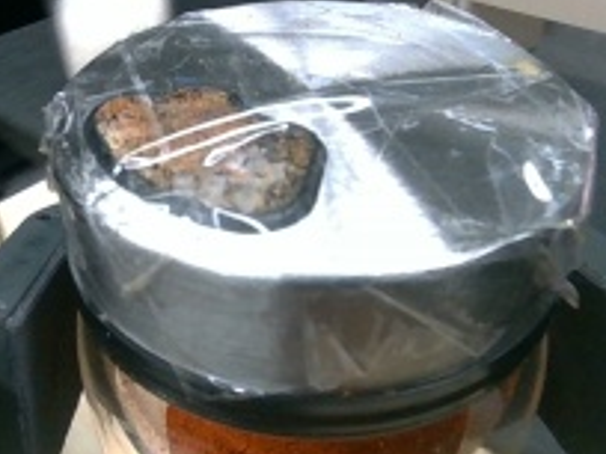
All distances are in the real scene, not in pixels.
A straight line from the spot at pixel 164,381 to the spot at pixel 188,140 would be 2.6 centimetres long.
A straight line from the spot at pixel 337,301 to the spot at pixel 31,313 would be 3.7 centimetres long.
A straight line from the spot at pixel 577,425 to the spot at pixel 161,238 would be 6.1 centimetres long.
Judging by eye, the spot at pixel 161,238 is 6.0 centimetres from the camera.
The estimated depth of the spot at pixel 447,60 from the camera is 8.6 centimetres.
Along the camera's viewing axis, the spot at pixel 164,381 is 6.8 centimetres out.
